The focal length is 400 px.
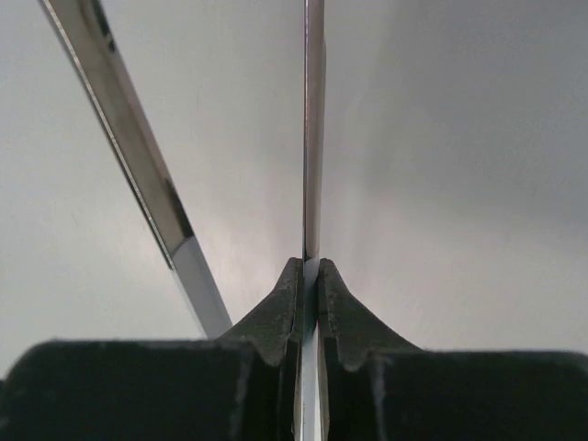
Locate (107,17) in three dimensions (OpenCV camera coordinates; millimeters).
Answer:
(-89, -97, 193)

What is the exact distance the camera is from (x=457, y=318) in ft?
0.694

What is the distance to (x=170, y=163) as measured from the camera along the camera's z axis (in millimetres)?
209

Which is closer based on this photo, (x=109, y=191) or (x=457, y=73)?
(x=457, y=73)

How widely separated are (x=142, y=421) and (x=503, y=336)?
0.226 metres

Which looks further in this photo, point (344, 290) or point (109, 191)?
point (109, 191)

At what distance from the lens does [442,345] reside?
0.217m

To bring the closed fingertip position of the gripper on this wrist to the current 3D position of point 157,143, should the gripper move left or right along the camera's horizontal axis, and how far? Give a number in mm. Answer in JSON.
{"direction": "left", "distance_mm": 77}

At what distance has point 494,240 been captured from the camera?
19.8 cm

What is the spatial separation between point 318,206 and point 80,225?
132mm

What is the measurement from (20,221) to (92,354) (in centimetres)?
23.7

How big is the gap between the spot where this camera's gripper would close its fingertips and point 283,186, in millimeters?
66

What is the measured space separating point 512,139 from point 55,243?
0.249 metres

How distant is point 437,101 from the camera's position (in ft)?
0.604

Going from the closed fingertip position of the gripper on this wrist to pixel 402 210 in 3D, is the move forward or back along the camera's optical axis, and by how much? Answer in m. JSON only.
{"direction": "forward", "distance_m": 0.051}

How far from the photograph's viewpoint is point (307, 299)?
0.350 feet

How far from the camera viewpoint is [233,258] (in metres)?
0.219

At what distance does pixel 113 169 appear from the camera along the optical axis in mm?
214

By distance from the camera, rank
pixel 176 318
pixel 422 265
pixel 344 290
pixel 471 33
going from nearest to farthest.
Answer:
1. pixel 344 290
2. pixel 471 33
3. pixel 422 265
4. pixel 176 318

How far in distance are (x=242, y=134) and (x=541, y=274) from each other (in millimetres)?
171

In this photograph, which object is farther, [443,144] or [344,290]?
[443,144]

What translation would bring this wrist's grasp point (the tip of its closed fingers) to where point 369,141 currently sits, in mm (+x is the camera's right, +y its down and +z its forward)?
(30, -56, 44)

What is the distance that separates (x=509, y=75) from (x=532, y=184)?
54 millimetres

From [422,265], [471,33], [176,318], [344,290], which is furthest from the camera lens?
[176,318]

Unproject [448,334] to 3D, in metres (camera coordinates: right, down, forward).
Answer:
(0.086, 0.064, 0.215)

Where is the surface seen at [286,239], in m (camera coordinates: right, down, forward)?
(-0.004, 0.010, 0.212)

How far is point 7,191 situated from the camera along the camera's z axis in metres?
0.225
